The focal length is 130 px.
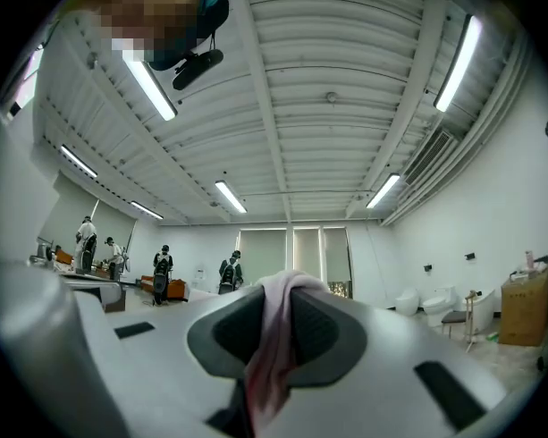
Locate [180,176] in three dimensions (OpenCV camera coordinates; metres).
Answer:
(-1.842, -0.833, 2.304)

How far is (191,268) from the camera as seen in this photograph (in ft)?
13.680

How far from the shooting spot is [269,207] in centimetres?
377.4

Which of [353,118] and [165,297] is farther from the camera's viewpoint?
[165,297]

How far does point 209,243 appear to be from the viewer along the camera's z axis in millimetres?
4467

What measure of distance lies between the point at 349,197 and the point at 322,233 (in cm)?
142.6

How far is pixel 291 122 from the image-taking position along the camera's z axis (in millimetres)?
1551

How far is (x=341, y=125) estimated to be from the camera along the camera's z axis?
1490 millimetres

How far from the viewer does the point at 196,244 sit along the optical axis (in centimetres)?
452.9

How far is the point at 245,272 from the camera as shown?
3.995 metres

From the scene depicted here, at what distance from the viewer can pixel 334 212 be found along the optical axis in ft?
12.545

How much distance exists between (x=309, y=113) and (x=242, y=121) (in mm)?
877

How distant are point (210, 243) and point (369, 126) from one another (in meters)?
5.137

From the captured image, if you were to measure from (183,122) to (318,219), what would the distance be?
12.457ft

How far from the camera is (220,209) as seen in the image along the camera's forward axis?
3814 millimetres

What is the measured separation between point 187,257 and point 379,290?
6322 mm

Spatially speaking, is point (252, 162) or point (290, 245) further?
point (290, 245)

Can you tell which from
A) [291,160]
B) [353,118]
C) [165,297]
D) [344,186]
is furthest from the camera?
[165,297]

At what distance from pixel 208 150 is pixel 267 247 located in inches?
122.98

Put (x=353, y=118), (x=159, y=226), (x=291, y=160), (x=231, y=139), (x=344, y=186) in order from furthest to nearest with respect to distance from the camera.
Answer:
(x=159, y=226), (x=344, y=186), (x=291, y=160), (x=231, y=139), (x=353, y=118)

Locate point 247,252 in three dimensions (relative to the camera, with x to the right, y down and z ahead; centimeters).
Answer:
(-87.1, 108.3, 425.4)

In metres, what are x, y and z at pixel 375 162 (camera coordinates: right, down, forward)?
(1.730, -0.983, 1.863)

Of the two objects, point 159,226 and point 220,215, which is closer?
point 220,215
